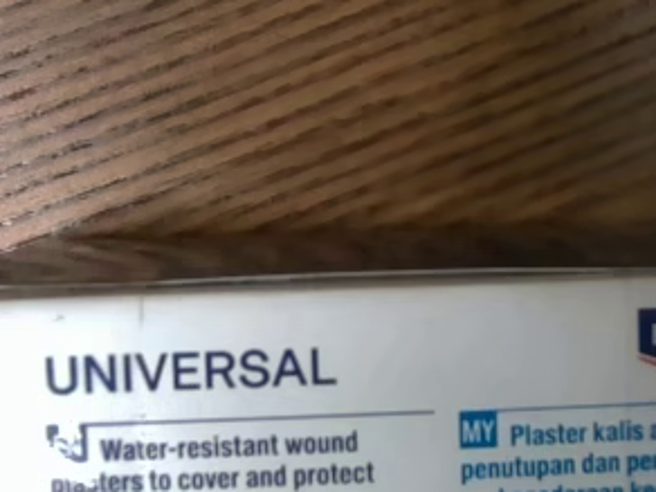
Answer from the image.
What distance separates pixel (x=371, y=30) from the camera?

Somewhere near 3.6 inches.

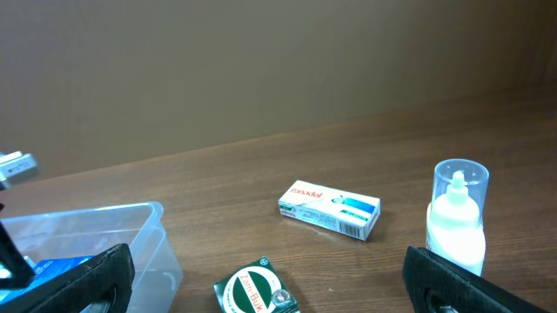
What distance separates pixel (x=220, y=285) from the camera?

Somewhere near 10.8 inches.

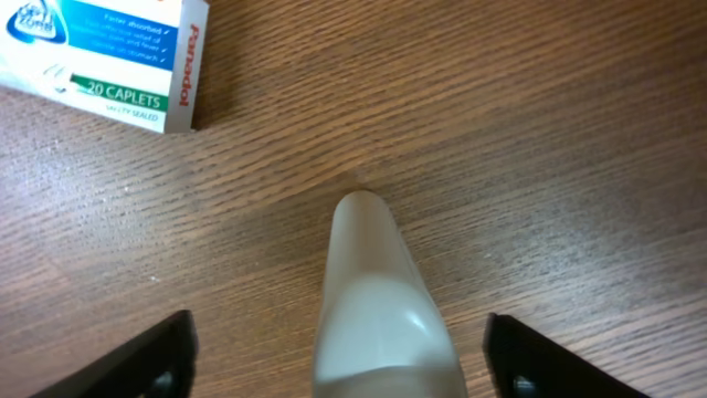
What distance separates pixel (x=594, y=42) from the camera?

Somewhere near 5.9 inches.

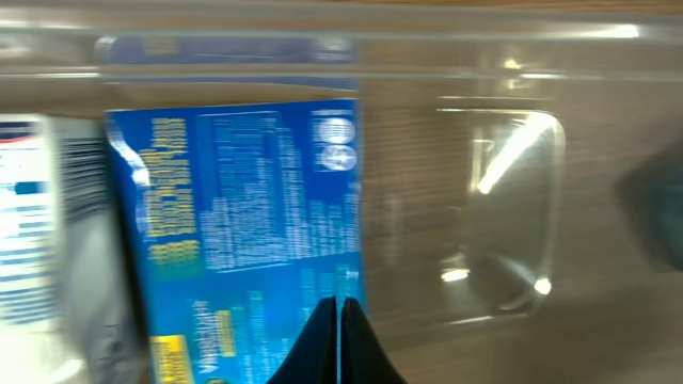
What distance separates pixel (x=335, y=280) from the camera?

Somewhere near 5.0 inches.

